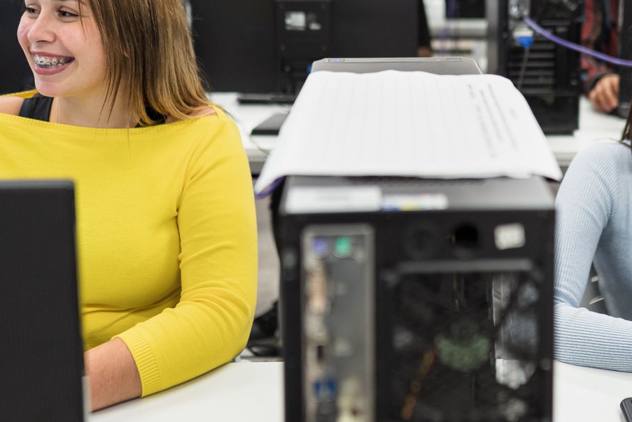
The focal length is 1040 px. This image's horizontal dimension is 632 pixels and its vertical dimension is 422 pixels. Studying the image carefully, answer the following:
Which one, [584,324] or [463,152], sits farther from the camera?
[584,324]

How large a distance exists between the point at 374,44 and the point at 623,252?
4.04 feet

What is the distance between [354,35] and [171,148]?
1.32m

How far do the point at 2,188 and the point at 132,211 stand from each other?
0.72m

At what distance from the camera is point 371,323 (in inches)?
26.3

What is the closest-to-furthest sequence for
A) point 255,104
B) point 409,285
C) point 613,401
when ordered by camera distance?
point 409,285 < point 613,401 < point 255,104

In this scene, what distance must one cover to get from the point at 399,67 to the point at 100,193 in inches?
23.3

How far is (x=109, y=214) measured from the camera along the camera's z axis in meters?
1.44

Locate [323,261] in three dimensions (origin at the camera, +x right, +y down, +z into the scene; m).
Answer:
(0.01, 0.03, 0.65)

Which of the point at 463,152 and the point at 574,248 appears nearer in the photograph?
the point at 463,152

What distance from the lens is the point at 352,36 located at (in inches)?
106

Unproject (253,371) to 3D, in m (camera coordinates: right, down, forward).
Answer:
(-0.08, 0.21, 1.39)

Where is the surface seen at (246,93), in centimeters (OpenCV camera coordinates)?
(-19, -32, 283)

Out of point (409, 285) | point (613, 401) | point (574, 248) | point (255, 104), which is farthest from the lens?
point (255, 104)

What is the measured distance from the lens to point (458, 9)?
454cm

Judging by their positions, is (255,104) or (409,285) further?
(255,104)

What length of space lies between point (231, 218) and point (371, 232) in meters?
0.81

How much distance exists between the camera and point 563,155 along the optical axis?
251 centimetres

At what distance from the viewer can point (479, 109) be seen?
32.4 inches

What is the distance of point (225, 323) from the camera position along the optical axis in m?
1.39

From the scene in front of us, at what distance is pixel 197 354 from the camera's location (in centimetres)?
135

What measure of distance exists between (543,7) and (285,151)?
196cm

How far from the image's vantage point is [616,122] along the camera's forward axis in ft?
9.13
